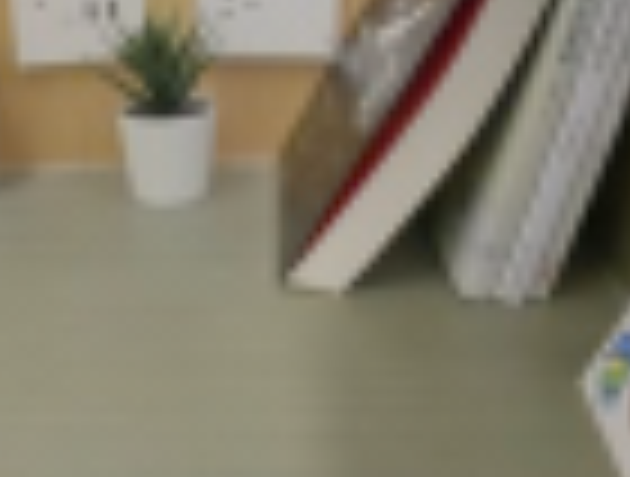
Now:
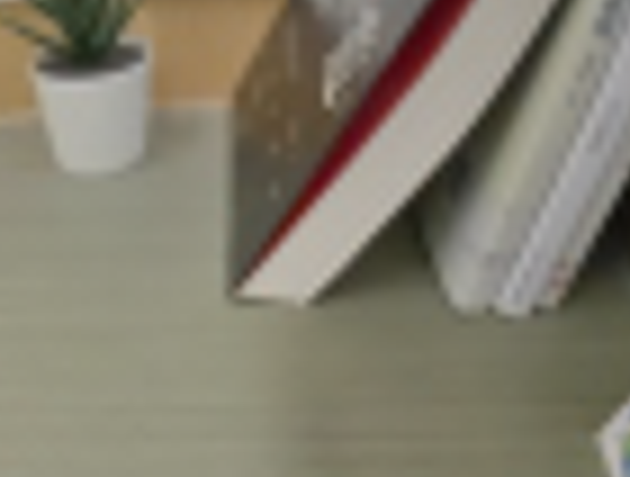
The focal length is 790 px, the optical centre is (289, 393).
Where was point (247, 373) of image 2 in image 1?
[293, 335]
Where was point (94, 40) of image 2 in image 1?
[170, 92]
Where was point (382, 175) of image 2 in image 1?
[398, 183]
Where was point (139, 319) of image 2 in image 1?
[205, 300]
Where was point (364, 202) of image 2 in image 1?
[385, 206]
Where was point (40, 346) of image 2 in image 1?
[124, 315]
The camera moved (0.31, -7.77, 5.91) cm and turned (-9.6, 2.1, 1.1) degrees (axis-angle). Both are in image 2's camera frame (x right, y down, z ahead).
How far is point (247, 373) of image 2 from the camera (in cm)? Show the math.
Same point in image 1: (293, 335)
Lens distortion: small
Without the rotation = (293, 335) rotated by (9.6, -2.1, -1.1) degrees = (261, 199)
Disparity in y = 199 - 373 = -174 px
Pixels from centre = 199 - 393 = -194 px
Depth = (focal length × move down - pixels from centre × move ahead) / disparity = (790 × (-7.77) - (-194) × 5.91) / (-174) = (-6138.3 - (-1146.54)) / (-174) = -4991.76 / (-174) = 28.7 cm
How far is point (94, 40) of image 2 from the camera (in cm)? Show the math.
Same point in image 1: (170, 92)
Lens distortion: too large to triangulate
Estimated depth ≈ 34.2 cm
